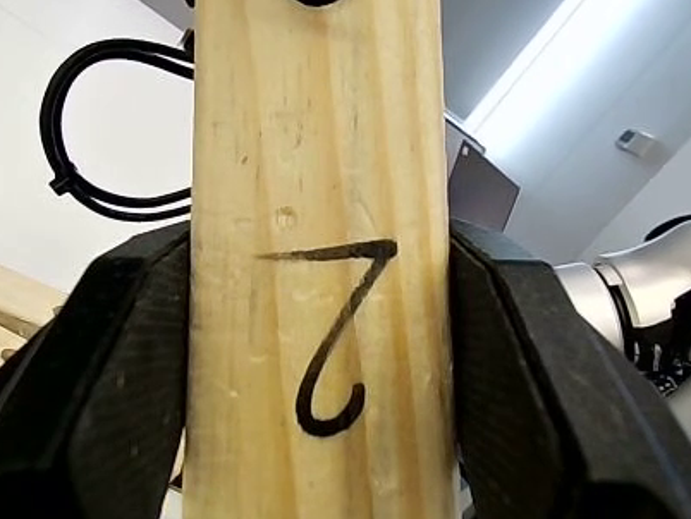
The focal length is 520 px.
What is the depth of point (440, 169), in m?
0.084
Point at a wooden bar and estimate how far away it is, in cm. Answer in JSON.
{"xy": [320, 459], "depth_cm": 7.5}
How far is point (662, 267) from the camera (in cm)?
27.6
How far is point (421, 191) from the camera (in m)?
0.081
